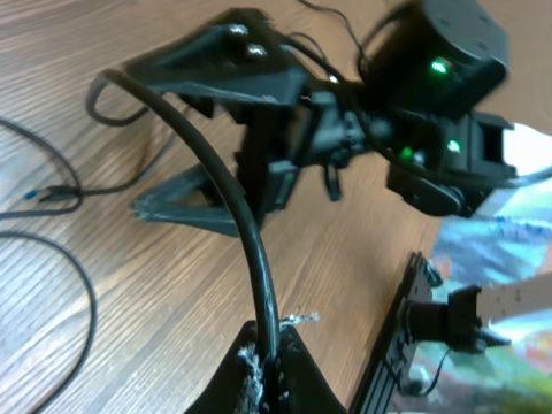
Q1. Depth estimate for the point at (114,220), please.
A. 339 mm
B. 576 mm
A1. A. 339 mm

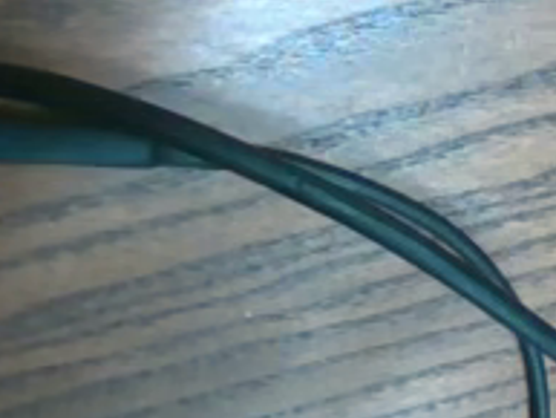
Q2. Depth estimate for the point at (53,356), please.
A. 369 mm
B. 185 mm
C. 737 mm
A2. B. 185 mm

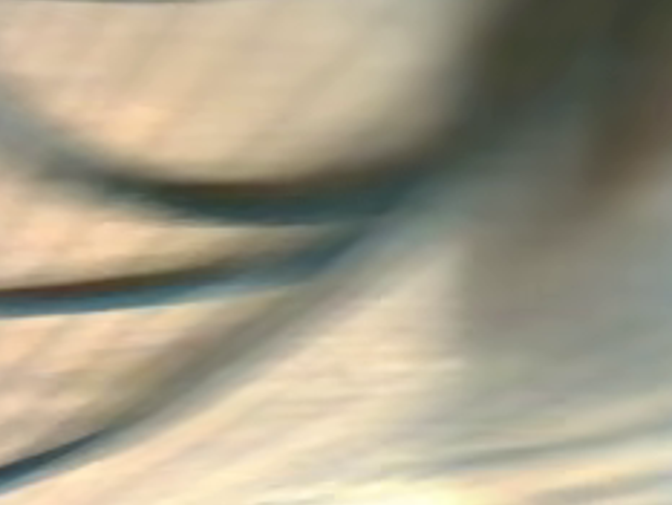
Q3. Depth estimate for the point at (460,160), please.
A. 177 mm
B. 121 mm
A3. B. 121 mm

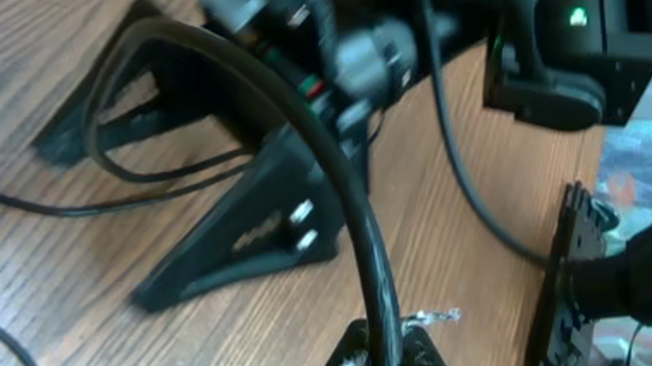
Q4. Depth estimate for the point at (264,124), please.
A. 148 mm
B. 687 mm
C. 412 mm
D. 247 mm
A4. D. 247 mm

